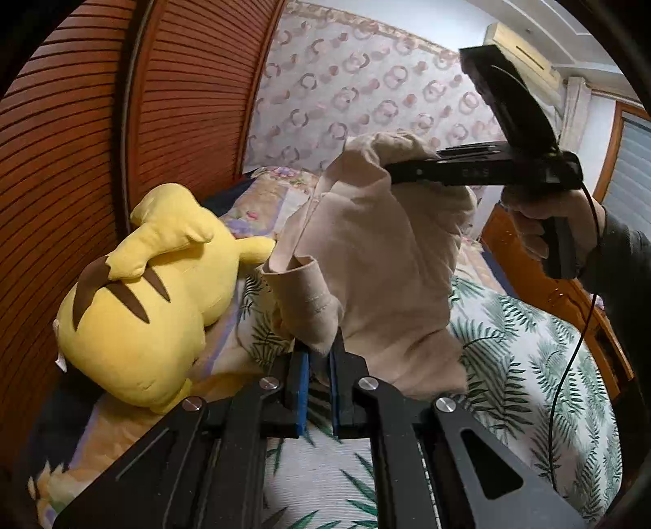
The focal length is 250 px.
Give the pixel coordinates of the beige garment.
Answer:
(379, 261)

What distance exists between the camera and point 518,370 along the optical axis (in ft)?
0.652

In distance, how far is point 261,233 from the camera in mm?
696

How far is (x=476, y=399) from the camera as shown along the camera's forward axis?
168 millimetres

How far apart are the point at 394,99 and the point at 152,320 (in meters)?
2.102

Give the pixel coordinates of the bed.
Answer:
[541, 366]

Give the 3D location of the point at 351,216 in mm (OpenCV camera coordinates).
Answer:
(17, -33, 139)

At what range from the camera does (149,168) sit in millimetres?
474

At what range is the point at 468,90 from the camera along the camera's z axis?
139.4 cm

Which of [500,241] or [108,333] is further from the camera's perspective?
[500,241]

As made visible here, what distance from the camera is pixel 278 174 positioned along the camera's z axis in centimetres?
119.1

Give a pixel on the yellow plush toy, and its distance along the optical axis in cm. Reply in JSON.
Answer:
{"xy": [134, 309], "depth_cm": 25.1}

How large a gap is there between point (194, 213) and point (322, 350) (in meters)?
0.341

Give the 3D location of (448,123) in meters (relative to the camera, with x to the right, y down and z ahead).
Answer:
(1.060, -1.256, 1.610)

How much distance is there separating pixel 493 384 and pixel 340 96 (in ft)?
6.775

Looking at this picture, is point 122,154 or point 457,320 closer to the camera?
point 457,320

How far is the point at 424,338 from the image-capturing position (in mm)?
167

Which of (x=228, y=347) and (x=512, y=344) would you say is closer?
(x=512, y=344)

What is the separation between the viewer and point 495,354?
0.694 feet

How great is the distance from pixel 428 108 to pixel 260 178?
1534 millimetres
